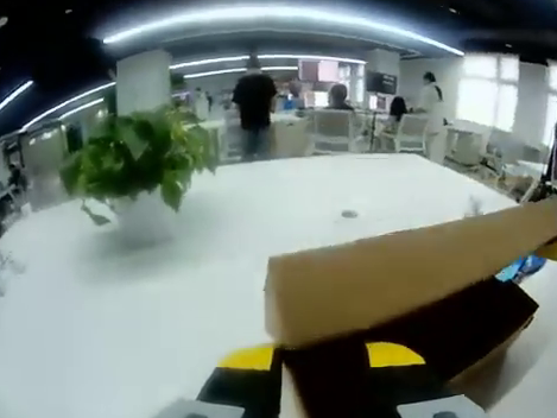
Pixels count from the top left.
<question>what is distance of the potted plant seen at 135,169 to the camera
[feet] Just the number.</question>
<answer>1.3</answer>
<question>I need to know: is the surface at 448,35 over 20 feet from the camera? Reply YES or NO.</question>
<answer>NO</answer>
<question>Hey, which is nearer the camera, the surface at 235,322 or the surface at 162,373?</question>
<answer>surface at 162,373</answer>
<question>Compute the depth of the surface at 499,152 in camera coordinates. [feet] Just the number.</question>
<answer>10.3</answer>
